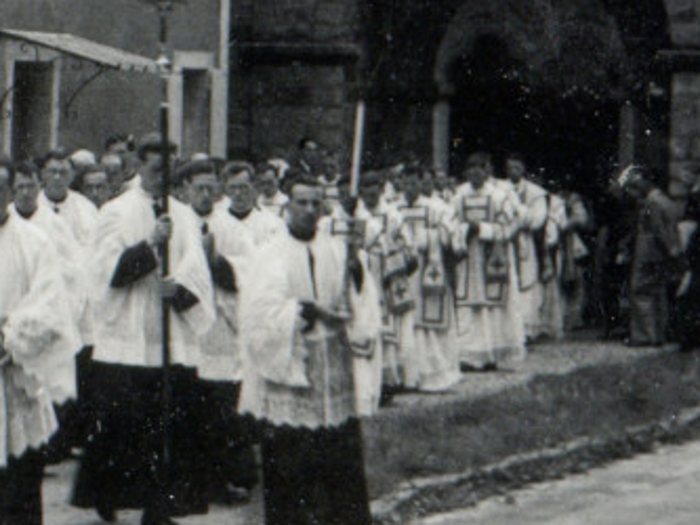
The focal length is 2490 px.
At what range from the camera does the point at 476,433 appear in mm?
15379

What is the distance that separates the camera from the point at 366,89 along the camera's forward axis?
1090 inches

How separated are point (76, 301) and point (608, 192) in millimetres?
12282

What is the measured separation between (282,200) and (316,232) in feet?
15.8

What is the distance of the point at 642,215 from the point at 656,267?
501 millimetres

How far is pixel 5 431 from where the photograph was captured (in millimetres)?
9708

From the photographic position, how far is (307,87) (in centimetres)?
2660

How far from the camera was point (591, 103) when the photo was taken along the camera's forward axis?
28.2m

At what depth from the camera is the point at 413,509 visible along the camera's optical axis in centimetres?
1306

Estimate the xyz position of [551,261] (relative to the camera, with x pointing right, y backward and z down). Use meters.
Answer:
(1.89, -23.22, -0.01)

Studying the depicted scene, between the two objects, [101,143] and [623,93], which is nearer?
[101,143]

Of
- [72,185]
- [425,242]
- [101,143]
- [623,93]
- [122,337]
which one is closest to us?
[122,337]

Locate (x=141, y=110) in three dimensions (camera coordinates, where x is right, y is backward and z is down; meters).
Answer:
(-2.03, -24.30, -1.48)

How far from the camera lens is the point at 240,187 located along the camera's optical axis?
13.3 meters

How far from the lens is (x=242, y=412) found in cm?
1203

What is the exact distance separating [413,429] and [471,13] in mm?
13376

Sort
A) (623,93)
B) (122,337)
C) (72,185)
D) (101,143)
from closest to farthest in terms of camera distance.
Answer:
(122,337) < (72,185) < (101,143) < (623,93)

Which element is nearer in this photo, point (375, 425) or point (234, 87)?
point (375, 425)

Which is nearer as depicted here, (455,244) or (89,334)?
(89,334)

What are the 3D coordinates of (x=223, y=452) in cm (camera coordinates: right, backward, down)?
(-66, -1300, 99)

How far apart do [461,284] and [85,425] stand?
340 inches

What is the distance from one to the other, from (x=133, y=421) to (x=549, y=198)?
11.9 metres

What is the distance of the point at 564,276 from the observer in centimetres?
2431
